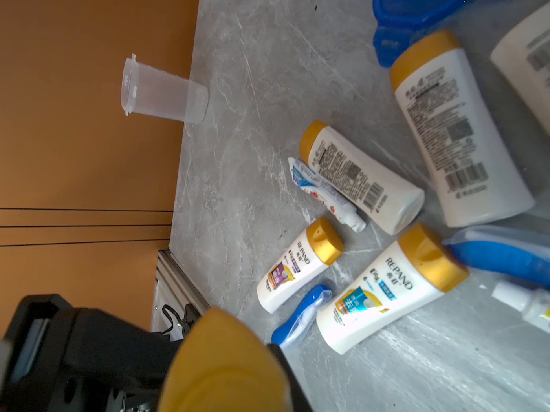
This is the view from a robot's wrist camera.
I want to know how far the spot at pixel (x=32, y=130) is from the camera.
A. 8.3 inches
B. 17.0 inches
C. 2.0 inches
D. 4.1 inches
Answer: B
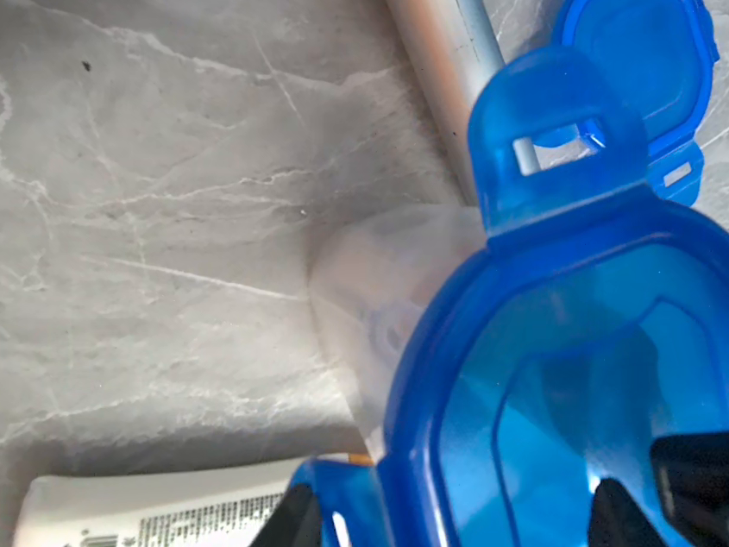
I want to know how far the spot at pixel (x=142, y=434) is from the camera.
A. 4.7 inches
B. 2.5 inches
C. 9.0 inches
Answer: C
